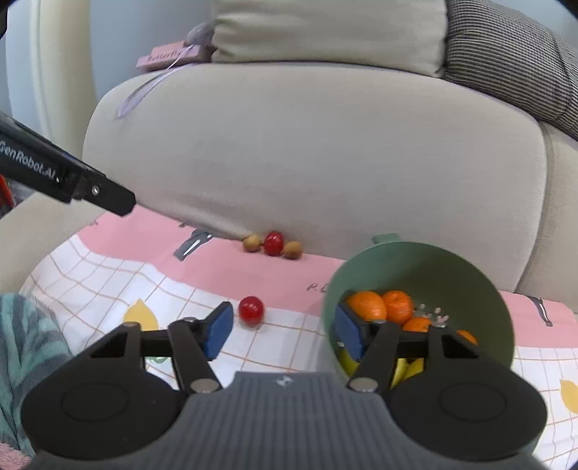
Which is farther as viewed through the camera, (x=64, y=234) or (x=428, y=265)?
(x=64, y=234)

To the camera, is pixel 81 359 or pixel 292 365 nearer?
pixel 81 359

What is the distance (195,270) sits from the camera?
0.36 metres

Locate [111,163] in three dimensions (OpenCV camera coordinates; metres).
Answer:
(-0.383, -0.182, 0.471)

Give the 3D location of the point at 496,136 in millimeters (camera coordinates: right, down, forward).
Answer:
(301, -163, 286)

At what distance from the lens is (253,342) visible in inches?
11.04

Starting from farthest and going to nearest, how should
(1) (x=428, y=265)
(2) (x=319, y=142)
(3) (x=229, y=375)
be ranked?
(2) (x=319, y=142) → (1) (x=428, y=265) → (3) (x=229, y=375)

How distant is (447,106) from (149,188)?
0.52 meters

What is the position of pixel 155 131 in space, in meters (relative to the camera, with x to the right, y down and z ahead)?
(-0.246, -0.215, 0.420)

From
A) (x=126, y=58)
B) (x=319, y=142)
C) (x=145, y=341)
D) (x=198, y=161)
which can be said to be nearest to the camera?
(x=145, y=341)

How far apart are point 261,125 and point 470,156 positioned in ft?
1.01

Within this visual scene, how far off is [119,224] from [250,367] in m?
0.36

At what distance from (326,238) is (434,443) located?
1.176 feet

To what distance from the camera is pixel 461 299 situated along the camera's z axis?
0.26m

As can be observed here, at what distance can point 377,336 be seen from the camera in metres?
0.08

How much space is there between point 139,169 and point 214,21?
0.33 m

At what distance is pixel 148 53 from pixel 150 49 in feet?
0.05

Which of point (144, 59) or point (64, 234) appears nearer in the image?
point (64, 234)

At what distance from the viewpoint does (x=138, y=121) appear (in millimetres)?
426

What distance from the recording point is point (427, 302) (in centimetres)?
29.7

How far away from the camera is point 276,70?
1.170ft

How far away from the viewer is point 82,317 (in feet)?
0.86

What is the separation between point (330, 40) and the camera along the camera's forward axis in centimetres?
32.5
